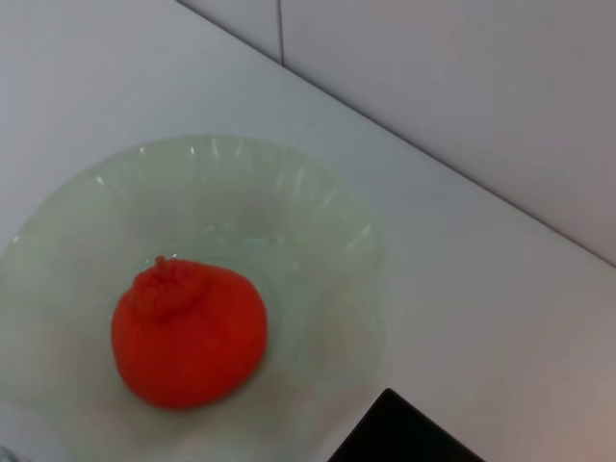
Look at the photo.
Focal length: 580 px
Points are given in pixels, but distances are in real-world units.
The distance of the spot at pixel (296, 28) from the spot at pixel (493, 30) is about 17.8cm.
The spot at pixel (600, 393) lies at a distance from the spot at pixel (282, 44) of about 35.0cm.
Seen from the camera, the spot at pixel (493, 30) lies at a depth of 33.8cm.
